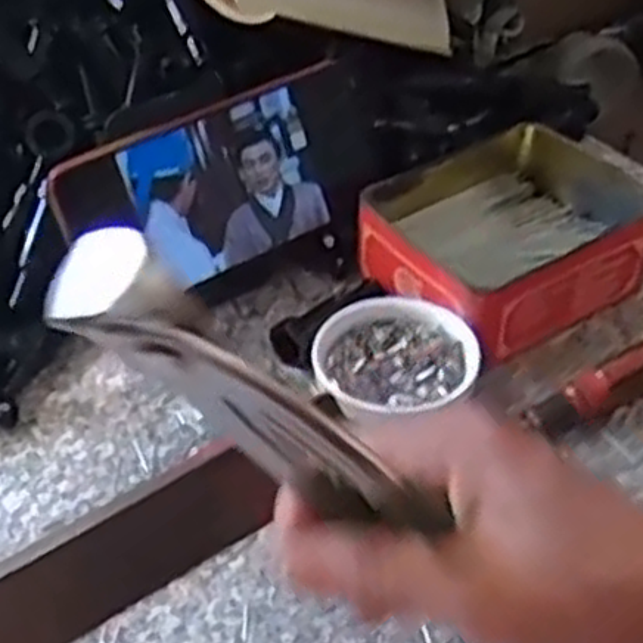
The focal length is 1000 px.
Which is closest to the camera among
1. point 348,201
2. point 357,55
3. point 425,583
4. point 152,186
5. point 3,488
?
point 425,583

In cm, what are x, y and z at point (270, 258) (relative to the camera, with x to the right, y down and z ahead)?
(-2.7, -3.3, 53.3)

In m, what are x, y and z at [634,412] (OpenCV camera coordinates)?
(0.142, 0.041, 0.459)

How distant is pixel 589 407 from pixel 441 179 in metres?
0.156

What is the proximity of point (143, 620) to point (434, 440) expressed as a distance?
0.158 m

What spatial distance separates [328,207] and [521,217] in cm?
11.0

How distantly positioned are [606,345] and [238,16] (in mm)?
263

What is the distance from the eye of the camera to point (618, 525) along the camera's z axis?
271mm

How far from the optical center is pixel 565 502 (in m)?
0.275

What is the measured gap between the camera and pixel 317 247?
544 millimetres

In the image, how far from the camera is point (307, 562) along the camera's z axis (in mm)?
288

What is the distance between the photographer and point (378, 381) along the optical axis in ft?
1.494

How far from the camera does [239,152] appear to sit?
0.496 meters

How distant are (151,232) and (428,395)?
0.154 metres

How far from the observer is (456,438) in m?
0.286

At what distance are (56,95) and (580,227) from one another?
287 mm

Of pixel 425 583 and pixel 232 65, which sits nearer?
pixel 425 583

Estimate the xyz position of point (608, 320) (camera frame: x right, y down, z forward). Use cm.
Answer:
(14.4, 0.0, 51.2)

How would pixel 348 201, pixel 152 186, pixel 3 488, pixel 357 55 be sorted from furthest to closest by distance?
pixel 357 55
pixel 348 201
pixel 152 186
pixel 3 488

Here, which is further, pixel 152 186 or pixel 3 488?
pixel 152 186

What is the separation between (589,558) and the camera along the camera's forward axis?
0.869 feet

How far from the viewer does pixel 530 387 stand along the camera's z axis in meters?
0.470

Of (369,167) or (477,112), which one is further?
(477,112)
